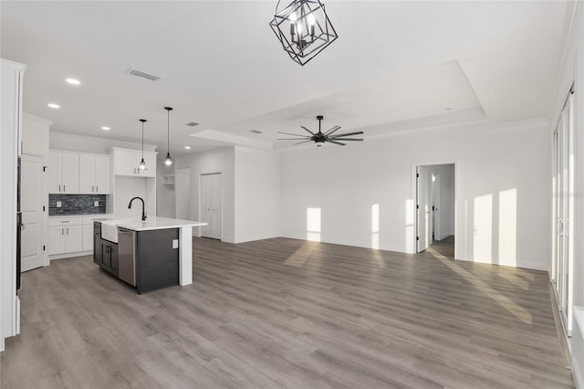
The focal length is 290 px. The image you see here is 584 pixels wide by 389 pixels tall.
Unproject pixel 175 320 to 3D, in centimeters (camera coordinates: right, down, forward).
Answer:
(-125, 135, 307)

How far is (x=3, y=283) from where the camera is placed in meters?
2.55

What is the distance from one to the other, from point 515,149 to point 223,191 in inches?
274

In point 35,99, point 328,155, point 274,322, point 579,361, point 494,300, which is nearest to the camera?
point 579,361

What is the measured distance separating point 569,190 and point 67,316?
5499mm

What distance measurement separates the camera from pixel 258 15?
2307 millimetres

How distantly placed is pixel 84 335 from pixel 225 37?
311cm

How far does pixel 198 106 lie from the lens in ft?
15.2

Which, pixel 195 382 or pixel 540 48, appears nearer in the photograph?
pixel 195 382

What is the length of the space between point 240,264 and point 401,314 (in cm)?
324

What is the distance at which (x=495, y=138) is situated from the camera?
18.3 feet

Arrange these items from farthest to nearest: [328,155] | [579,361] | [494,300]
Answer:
[328,155] > [494,300] > [579,361]

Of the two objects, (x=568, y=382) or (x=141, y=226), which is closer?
(x=568, y=382)

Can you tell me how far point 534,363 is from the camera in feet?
7.47

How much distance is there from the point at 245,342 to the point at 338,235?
5.55 m

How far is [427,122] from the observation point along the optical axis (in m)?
5.99

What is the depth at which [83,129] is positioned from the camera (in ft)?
19.9

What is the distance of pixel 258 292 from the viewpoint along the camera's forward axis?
12.9 ft

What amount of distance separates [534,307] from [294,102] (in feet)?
13.5

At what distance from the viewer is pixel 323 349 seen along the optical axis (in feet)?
8.18

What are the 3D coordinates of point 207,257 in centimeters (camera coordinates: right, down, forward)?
(-181, 136, 611)

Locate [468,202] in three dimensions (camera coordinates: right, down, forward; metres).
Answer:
(3.62, 0.16, 5.85)

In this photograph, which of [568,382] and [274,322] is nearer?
[568,382]
